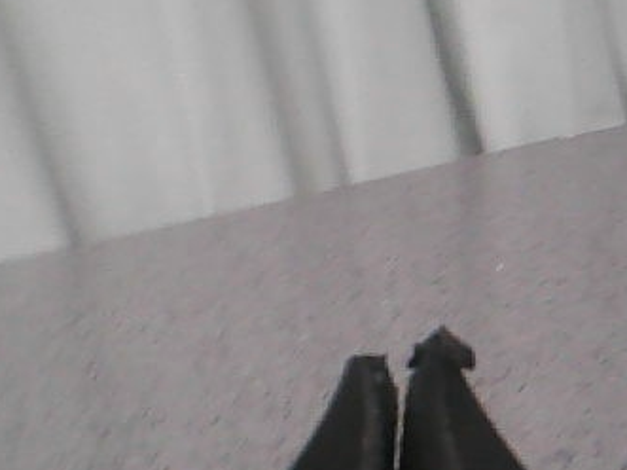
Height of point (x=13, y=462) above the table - 0.000m
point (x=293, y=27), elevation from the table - 0.118m
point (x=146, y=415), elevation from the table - 0.000m
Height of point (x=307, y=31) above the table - 0.113m
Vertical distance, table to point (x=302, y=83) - 0.076m
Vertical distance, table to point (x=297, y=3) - 0.134m
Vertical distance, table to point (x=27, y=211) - 0.030m
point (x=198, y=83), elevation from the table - 0.095m
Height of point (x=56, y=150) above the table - 0.059m
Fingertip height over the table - 0.159m
